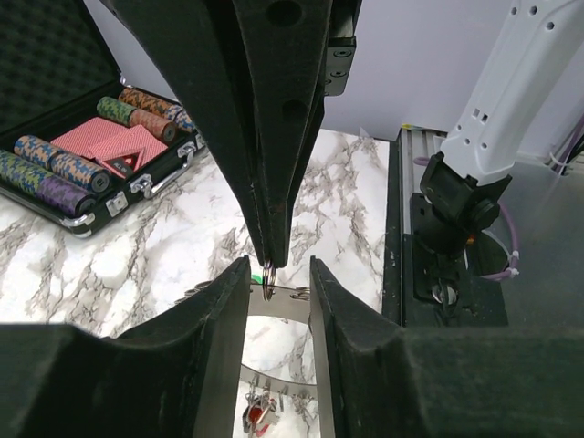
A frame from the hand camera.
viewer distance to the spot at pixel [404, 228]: 52.3 centimetres
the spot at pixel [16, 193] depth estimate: 45.0 centimetres
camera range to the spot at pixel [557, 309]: 44.9 centimetres
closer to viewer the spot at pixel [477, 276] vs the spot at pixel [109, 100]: the spot at pixel [477, 276]
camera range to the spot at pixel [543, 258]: 50.8 centimetres
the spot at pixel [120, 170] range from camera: 51.5 centimetres
